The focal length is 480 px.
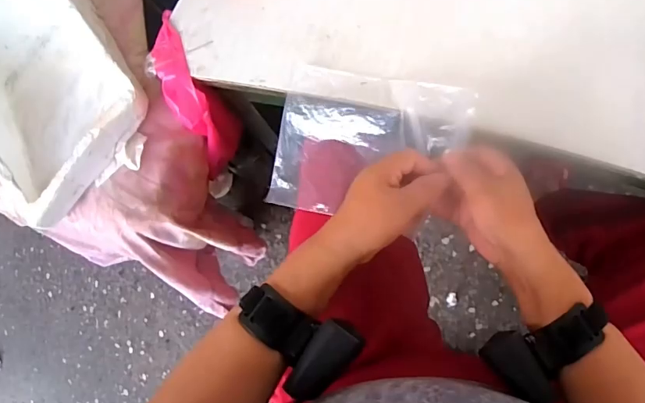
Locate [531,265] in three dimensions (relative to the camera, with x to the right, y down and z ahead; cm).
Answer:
(15.7, 4.8, 33.4)

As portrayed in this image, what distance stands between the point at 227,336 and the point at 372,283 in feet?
0.531

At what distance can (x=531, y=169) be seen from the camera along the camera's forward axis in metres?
0.796

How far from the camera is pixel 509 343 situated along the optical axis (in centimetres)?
33.3

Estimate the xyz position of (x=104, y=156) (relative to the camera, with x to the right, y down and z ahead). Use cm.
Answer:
(-27.1, -5.8, 54.1)

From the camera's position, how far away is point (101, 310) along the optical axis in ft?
3.278

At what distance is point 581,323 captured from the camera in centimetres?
30.4

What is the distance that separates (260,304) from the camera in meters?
0.344

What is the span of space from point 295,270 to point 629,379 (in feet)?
0.868

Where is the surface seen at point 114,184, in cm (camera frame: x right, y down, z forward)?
(-26.1, -2.5, 55.3)

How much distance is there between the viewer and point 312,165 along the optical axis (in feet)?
1.583

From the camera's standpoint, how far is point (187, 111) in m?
0.518

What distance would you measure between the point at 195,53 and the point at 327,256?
0.308 metres

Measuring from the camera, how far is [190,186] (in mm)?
606

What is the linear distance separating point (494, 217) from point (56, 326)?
109.8cm

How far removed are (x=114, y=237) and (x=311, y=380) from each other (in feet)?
1.151

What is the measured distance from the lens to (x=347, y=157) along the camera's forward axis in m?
0.460
